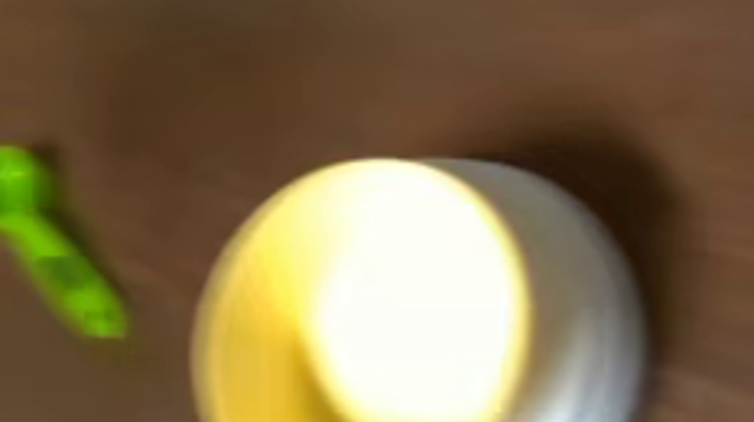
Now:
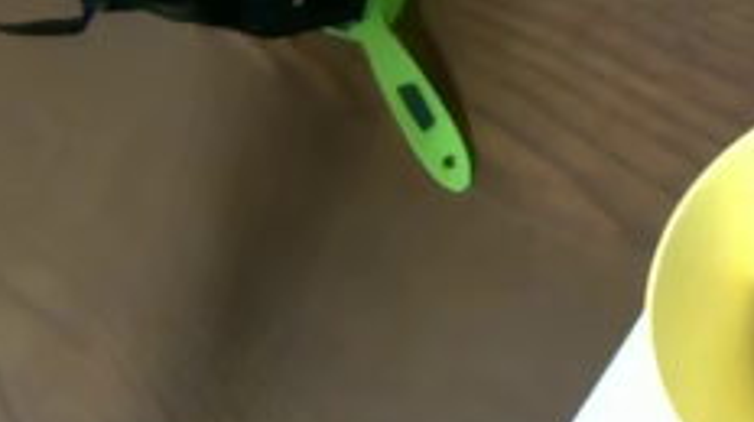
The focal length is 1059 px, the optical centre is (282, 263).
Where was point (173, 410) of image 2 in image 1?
out of view
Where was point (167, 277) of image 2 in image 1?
out of view
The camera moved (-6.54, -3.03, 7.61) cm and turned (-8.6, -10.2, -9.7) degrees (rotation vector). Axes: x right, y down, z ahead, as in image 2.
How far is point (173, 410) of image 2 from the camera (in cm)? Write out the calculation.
In image 1: out of view, so can't triangulate
Depth by eye: about 52.8 cm
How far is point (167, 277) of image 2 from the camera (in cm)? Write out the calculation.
In image 1: out of view, so can't triangulate
Depth by eye: about 56.2 cm
